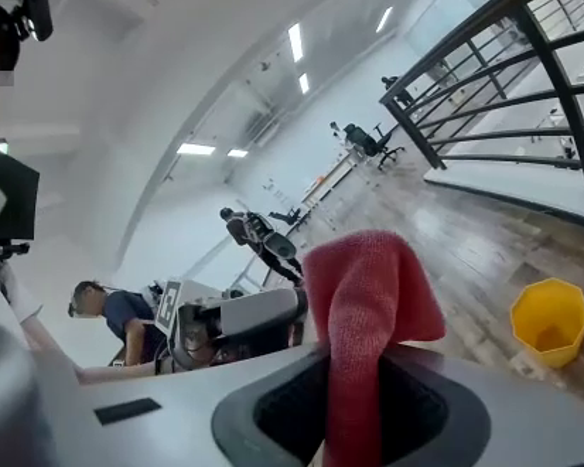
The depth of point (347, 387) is 71 millimeters.
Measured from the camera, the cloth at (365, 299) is 86 millimeters away.
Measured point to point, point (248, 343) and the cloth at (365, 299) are 165 millimeters apart.
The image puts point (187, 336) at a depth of 205 millimeters.
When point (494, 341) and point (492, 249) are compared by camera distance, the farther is point (492, 249).
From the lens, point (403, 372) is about 64 millimeters away.
